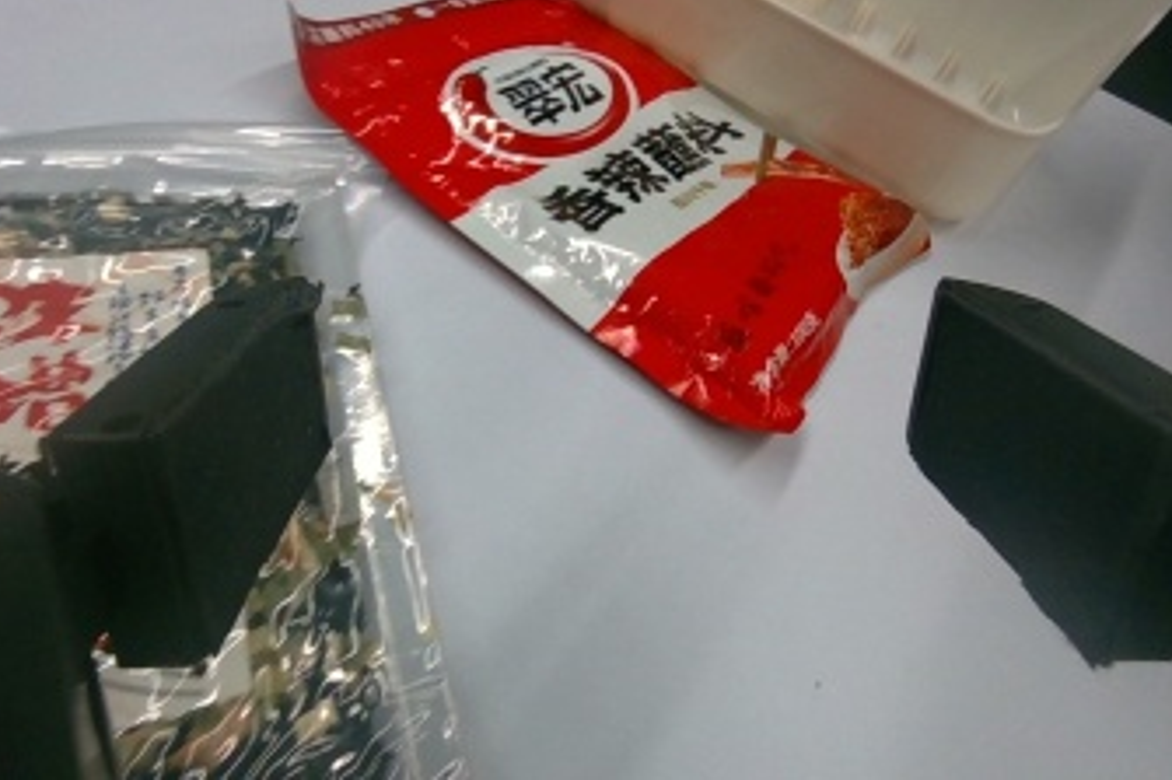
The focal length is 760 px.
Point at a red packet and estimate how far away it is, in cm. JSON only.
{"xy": [701, 243], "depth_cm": 24.9}
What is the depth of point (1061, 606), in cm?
7.8
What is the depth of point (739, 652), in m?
0.182
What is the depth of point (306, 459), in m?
0.094
